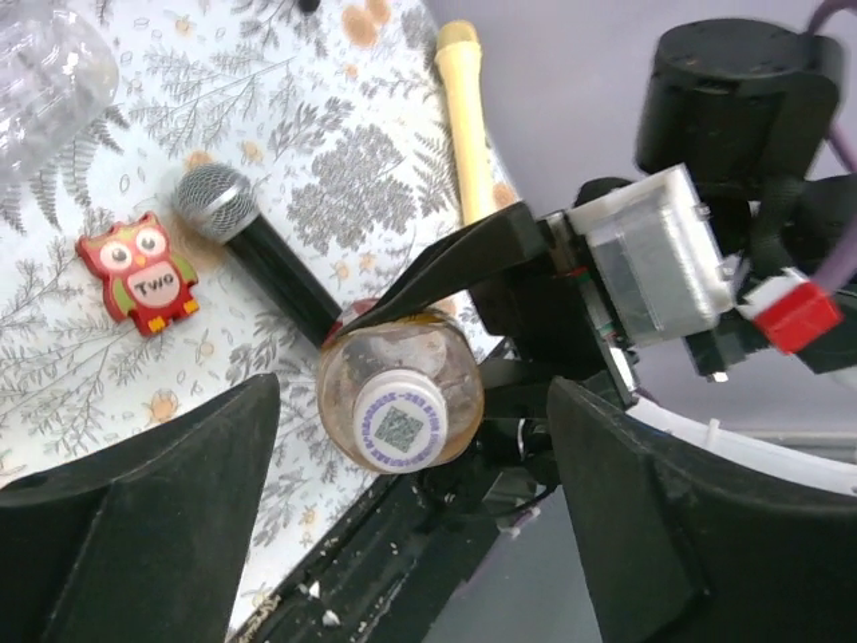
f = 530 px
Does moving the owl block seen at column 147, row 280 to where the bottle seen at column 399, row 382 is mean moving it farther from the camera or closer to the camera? Closer.
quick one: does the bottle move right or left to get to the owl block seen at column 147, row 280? Left.
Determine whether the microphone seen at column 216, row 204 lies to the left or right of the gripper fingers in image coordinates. Left.
